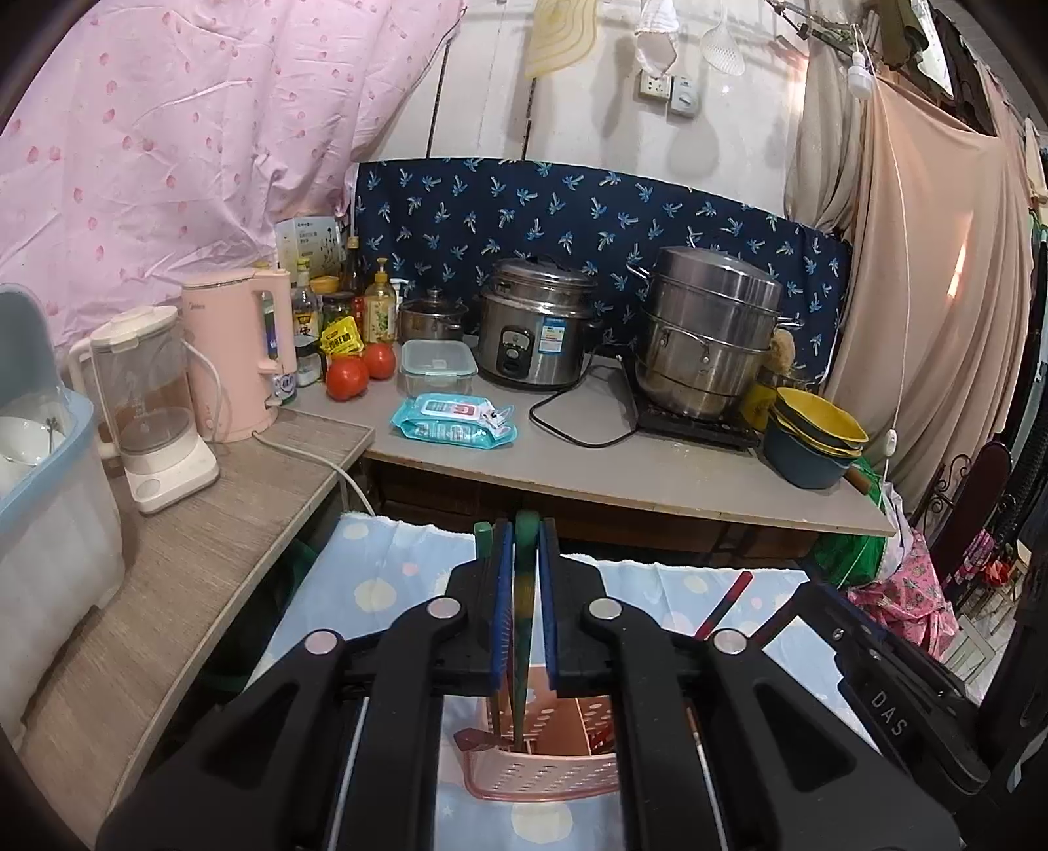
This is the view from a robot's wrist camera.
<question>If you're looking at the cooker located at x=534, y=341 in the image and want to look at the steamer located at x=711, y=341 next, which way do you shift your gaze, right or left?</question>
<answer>Right</answer>
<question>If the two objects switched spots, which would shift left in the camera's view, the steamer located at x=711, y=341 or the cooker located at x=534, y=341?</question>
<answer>The steamer</answer>
